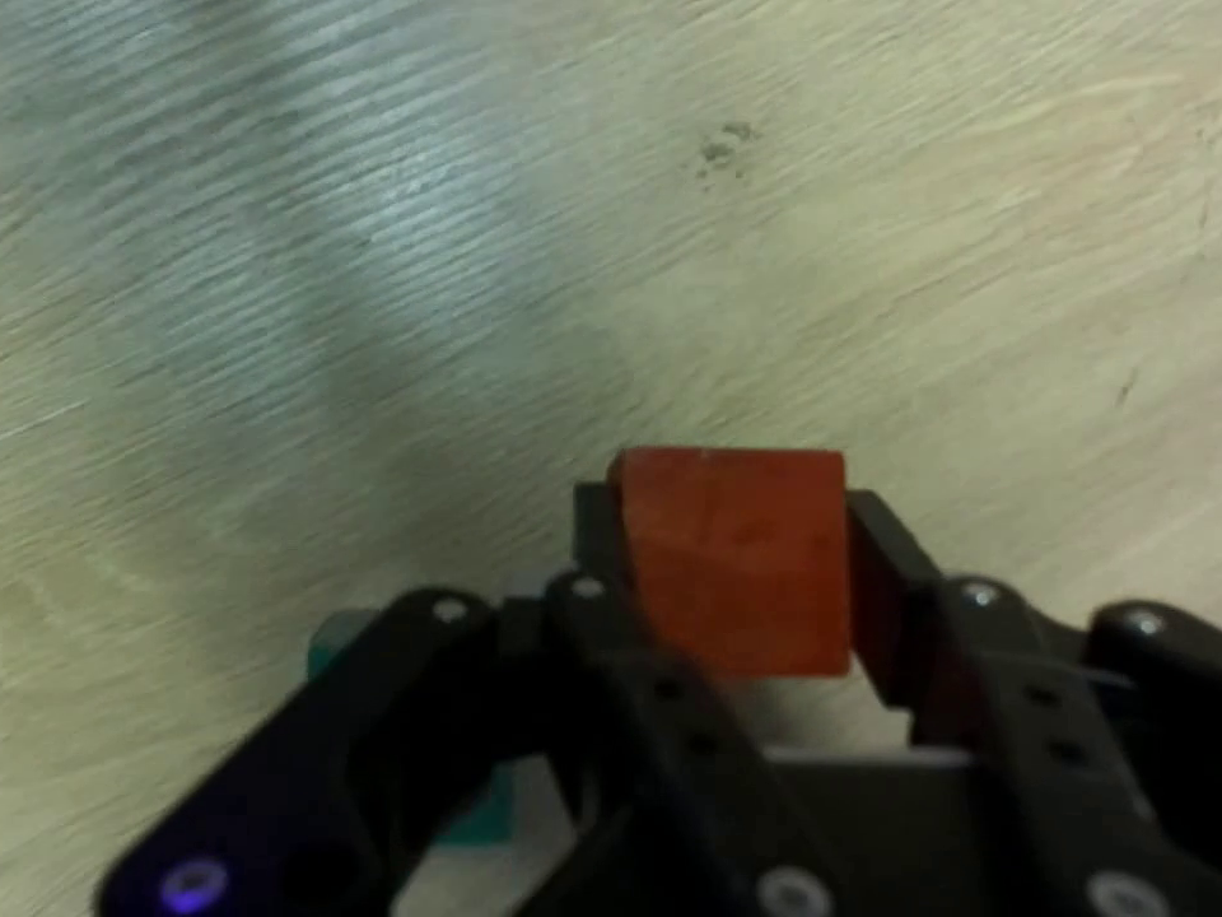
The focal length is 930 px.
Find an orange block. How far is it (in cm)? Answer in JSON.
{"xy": [732, 511], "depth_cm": 15.8}
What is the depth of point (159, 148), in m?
0.275
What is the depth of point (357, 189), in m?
0.280
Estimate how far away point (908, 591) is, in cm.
13.3
